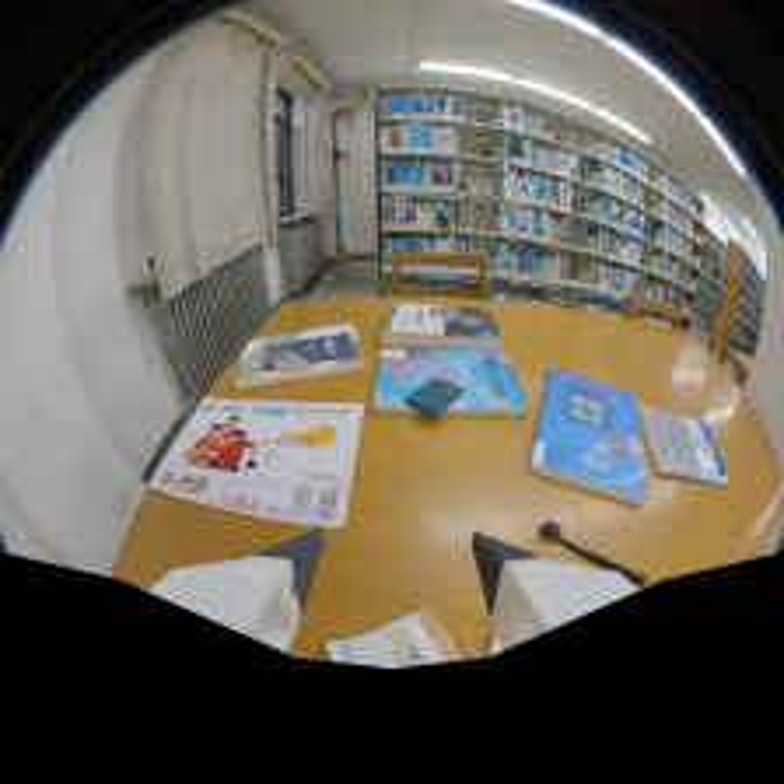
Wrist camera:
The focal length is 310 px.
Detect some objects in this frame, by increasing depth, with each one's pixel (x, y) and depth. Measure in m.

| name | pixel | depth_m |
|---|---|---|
| white book | [418, 638] | 0.208 |
| white poster | [281, 460] | 0.398 |
| blue book | [589, 432] | 0.416 |
| dark blue notebook | [435, 397] | 0.481 |
| blue book | [491, 386] | 0.510 |
| gray book | [316, 351] | 0.612 |
| white book | [404, 323] | 0.678 |
| radiator | [201, 330] | 1.423 |
| radiator | [302, 253] | 3.054 |
| beige curtain | [320, 183] | 3.129 |

